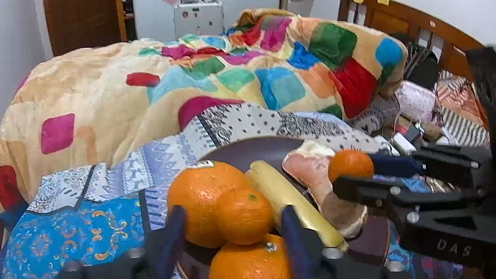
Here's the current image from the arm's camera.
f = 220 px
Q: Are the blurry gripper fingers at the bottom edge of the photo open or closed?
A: They look open, with a gap between them.
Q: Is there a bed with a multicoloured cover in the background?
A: Yes, there is
Q: In the real world, how wide is the small orange near (244, 217)? Tell me briefly.
A: The small orange near (244, 217) is roughly 3.1 centimetres across.
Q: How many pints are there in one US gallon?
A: Eight pints
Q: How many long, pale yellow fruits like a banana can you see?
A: Just one
